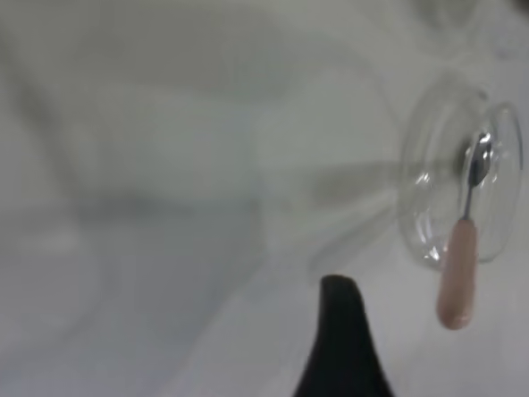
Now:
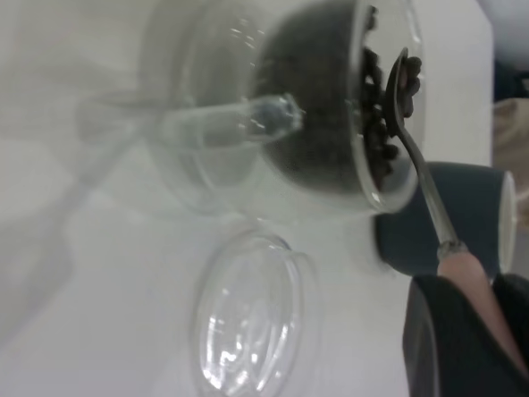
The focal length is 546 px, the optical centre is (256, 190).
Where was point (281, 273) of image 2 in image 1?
[474, 140]
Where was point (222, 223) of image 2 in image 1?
[432, 69]
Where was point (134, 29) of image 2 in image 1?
out of view
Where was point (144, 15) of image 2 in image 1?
out of view
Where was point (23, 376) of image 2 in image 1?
[278, 151]
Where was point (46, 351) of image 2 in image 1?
[295, 136]
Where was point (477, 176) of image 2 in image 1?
out of view
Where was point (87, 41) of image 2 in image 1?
out of view
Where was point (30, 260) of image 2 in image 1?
[291, 46]
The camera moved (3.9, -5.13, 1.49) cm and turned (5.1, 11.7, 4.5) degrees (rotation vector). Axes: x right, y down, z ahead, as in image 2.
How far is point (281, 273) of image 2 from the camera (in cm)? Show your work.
In image 1: (474, 140)
Lens distortion: small
With the camera's turn undone = (474, 140) rotated by (-5.1, -11.7, -4.5) degrees = (350, 179)
Disparity in y = 179 − 273 = -94 px
Pixels from centre = 179 − 190 = -11 px
Depth = (focal length × move down − pixels from centre × move ahead) / disparity = (546 × (-5.13) − (-11) × 1.49) / (-94) = (-2800.98 − (-16.39)) / (-94) = -2784.59 / (-94) = 29.6 cm
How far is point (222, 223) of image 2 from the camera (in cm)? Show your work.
In image 1: (432, 69)
Lens distortion: small
With the camera's turn undone = (432, 69) rotated by (-5.1, -11.7, -4.5) degrees = (306, 115)
Disparity in y = 115 − 223 = -108 px
Pixels from centre = 115 − 190 = -75 px
Depth = (focal length × move down − pixels from centre × move ahead) / disparity = (546 × (-5.13) − (-75) × 1.49) / (-108) = (-2800.98 − (-111.75)) / (-108) = -2689.23 / (-108) = 24.9 cm
